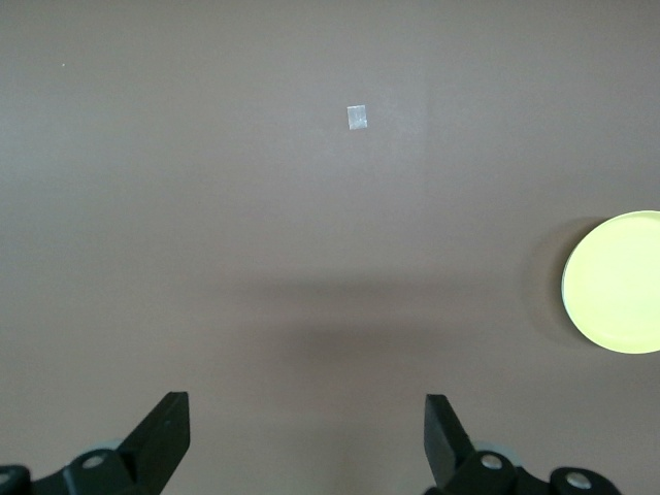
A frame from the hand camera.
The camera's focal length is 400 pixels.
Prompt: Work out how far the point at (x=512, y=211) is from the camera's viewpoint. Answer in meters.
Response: around 0.533 meters

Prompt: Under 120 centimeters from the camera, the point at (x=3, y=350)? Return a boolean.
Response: true

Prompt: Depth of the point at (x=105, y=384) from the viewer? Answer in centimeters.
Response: around 62.4 centimeters

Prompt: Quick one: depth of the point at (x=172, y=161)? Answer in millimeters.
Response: around 562 millimeters

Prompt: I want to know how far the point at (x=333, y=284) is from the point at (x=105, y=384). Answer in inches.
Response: around 15.7 inches

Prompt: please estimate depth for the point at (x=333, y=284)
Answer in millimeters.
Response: around 568 millimeters

